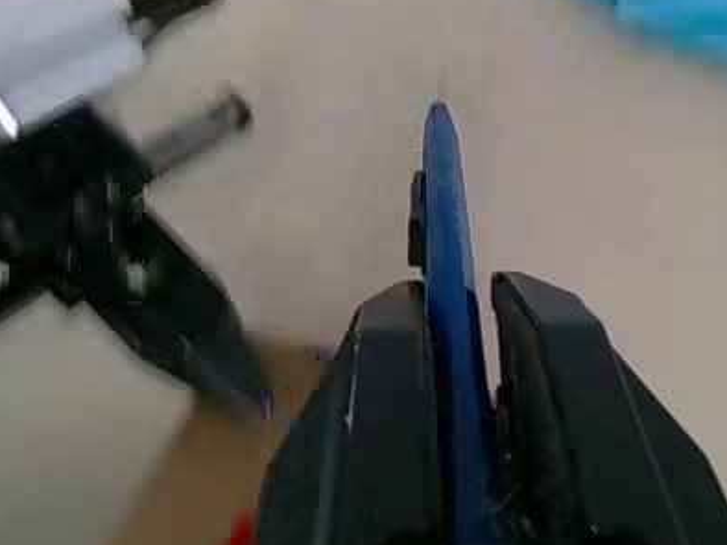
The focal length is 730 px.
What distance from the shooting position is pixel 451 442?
2.74 inches

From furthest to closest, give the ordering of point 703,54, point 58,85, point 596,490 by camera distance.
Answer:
point 703,54
point 58,85
point 596,490

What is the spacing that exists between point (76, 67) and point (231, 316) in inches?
2.93

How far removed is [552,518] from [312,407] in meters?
0.025

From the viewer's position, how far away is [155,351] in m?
0.193

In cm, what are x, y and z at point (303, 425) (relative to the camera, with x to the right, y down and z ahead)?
(-0.6, 1.4, 7.0)

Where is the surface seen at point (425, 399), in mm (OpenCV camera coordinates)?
(6, 12, 67)

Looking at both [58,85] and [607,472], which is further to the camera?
[58,85]

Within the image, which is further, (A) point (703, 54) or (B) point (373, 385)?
(A) point (703, 54)

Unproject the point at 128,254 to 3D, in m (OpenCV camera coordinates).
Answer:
(-0.063, -0.005, 0.202)

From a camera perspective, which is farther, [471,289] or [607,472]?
[471,289]

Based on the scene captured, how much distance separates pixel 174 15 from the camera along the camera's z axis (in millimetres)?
190

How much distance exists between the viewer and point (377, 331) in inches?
2.97

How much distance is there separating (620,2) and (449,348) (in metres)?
0.412

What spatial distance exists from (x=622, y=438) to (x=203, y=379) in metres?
0.145

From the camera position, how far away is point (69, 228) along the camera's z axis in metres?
0.195

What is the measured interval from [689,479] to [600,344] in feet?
0.054

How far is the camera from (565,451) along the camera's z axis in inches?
2.47

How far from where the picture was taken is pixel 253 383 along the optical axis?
0.646 ft

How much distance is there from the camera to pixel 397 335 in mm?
75

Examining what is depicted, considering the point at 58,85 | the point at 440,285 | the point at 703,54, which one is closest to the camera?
the point at 440,285

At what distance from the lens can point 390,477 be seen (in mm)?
61
